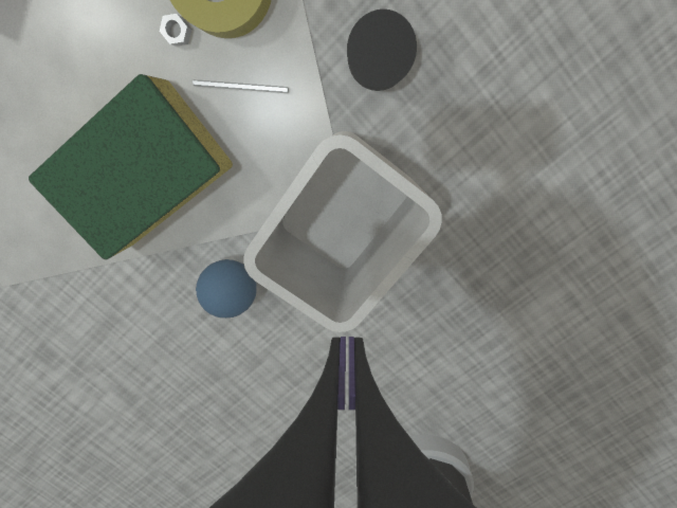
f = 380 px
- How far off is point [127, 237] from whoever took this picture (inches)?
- 10.4in
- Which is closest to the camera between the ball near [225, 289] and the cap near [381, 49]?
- the cap
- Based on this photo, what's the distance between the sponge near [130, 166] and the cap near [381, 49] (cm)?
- 17.6cm
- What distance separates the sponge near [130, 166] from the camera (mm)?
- 248mm
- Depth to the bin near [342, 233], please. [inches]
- 11.4in
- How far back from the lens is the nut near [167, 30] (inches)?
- 9.7in
